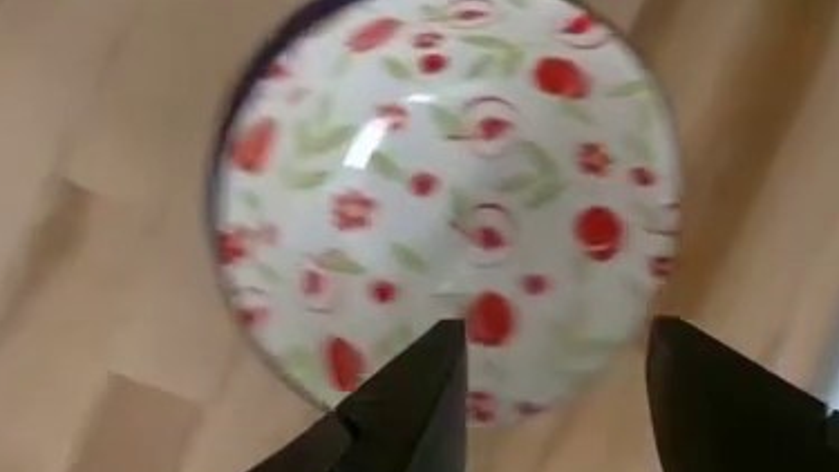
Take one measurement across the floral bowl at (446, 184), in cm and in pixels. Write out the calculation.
Real size ≈ 12.2 cm
Opposite edges: (212, 166), (676, 223)
Size in the image = √((676 − 212)² + (223 − 166)²) = 467 px
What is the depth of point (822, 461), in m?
0.063
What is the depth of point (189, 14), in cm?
27.5
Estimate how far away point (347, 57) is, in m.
0.188
